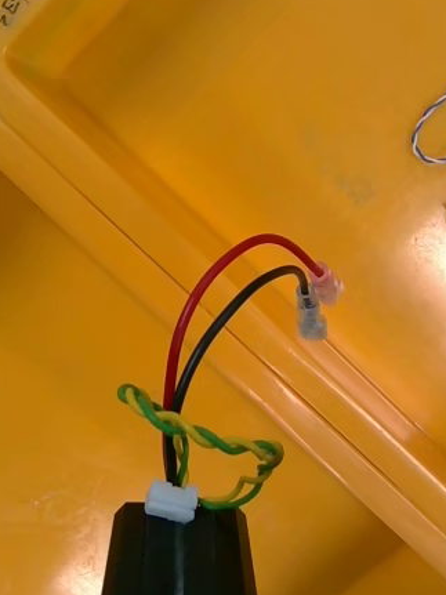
Does the surface at [90, 198] or the surface at [361, 232] sit farther from the camera? surface at [361, 232]
How far is the surface at [87, 79] from the surface at [361, 232], in inches? Digits only. 6.1
Has the surface at [87, 79] got more than 6in of space between it and the camera? Answer yes or no. yes
I want to know how far the surface at [354, 399] is from the camera. Measure in inches. Digits only. 9.3
The surface at [354, 399] from the surface at [119, 94], distance, in inches? Digits only. 7.0
What's the depth of the surface at [71, 77] in this frame, in inches? Digits only. 9.9
